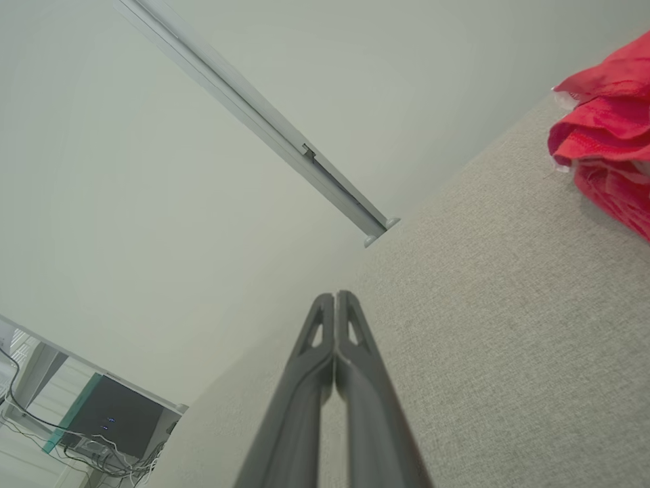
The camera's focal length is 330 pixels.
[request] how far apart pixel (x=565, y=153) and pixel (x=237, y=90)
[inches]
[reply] 25.6 inches
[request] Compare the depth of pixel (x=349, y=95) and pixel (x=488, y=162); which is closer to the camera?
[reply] pixel (x=488, y=162)
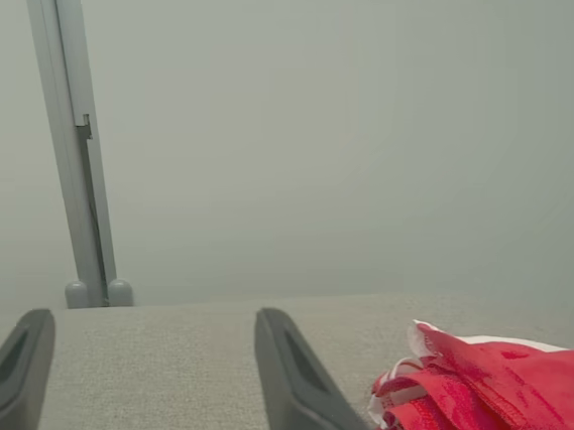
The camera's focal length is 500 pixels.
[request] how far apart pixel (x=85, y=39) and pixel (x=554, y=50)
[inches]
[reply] 24.2 inches
